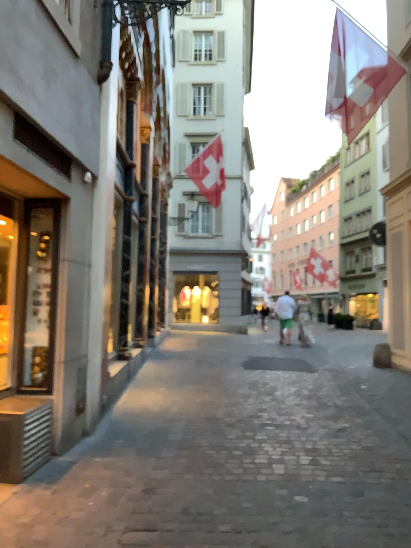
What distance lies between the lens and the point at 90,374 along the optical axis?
4500 mm

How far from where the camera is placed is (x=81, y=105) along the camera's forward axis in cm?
427

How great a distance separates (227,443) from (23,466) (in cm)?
175

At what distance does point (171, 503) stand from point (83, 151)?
307cm

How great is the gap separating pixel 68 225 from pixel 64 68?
1.32 metres

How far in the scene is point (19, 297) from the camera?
3.99 m

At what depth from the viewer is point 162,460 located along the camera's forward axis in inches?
148

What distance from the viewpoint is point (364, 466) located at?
12.0 ft

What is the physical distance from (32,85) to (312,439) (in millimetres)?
3773

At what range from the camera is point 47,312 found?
409cm

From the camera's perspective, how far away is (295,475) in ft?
11.3

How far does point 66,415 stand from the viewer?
4.06m

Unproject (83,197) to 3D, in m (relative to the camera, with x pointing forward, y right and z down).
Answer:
(4.32, -1.13, -0.66)

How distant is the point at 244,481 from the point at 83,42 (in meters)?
3.93

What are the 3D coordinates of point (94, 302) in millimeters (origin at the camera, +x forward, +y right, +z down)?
(4484, -1071, 328)

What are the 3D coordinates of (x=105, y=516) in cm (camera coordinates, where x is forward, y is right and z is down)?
(282, -61, 151)

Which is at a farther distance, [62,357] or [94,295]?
[94,295]

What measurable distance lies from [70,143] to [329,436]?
3.57 metres

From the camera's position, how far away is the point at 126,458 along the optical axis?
3.81 meters
